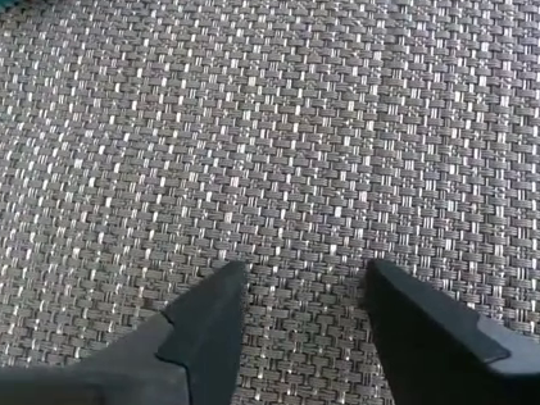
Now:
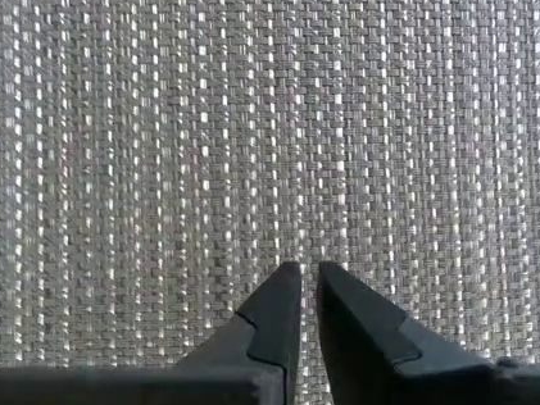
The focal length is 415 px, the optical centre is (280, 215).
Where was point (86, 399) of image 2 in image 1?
on the gripper
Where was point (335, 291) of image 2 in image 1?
on the gripper
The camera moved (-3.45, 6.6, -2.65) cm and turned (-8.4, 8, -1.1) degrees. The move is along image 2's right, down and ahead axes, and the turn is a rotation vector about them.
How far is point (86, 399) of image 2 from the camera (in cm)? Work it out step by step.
Same point in image 1: it moves with the camera, so can't triangulate
Depth ≈ 3.3 cm
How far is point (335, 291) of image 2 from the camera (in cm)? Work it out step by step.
Same point in image 1: it moves with the camera, so can't triangulate
Depth ≈ 8.4 cm
